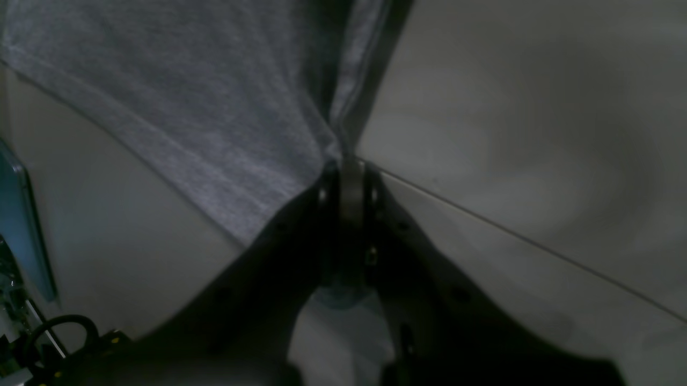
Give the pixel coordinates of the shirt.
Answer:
[214, 106]

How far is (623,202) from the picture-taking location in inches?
3.25

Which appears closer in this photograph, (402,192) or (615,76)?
(615,76)

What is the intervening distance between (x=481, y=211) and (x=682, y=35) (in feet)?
0.21

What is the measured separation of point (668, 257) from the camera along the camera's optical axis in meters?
0.08

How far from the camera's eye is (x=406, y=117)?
3.98 inches

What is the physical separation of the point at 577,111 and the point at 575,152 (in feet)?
0.04

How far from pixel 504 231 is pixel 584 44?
0.06 metres

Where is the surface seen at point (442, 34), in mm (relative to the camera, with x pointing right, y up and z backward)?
(29, 50, -89)

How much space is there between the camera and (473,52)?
8.7cm

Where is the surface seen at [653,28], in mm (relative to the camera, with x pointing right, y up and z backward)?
(75, 41, -70)

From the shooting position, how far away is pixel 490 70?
8.7cm

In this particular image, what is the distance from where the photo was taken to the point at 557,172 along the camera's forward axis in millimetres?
87

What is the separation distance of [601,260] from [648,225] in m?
0.02

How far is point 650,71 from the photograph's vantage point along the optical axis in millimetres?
72

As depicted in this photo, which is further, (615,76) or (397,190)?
(397,190)

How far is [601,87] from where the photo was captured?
77 millimetres
